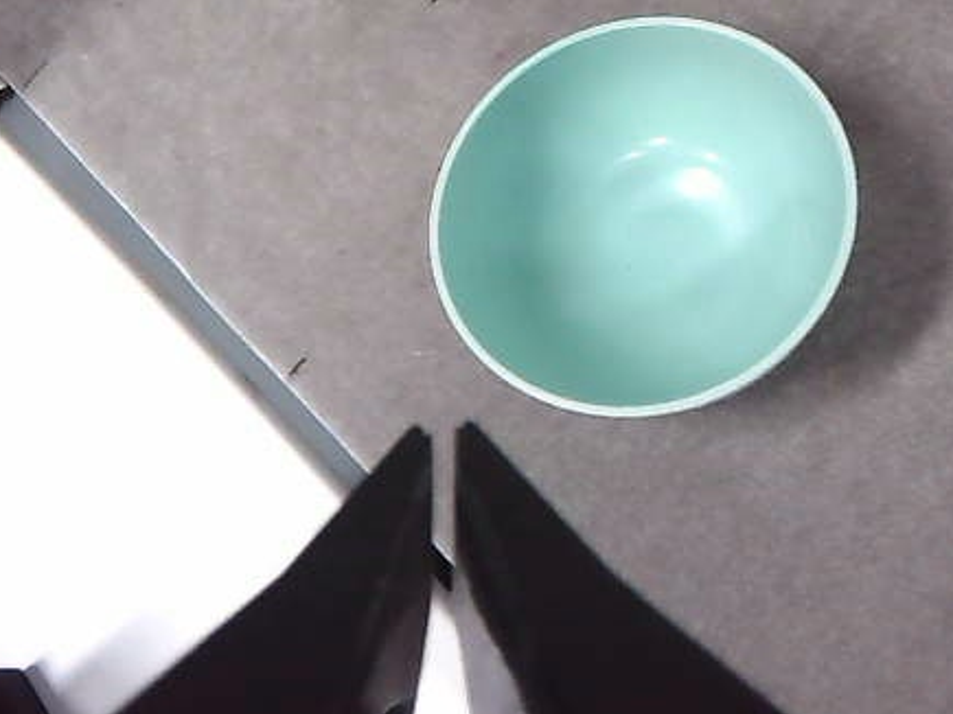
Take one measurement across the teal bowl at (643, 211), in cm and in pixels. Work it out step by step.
Real size ≈ 12.8 cm
Edges: (432, 216), (855, 216)
Apparent size = 855 − 432 = 423 px
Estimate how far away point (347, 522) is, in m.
0.095
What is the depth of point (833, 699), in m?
0.264
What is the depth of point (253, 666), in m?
0.073
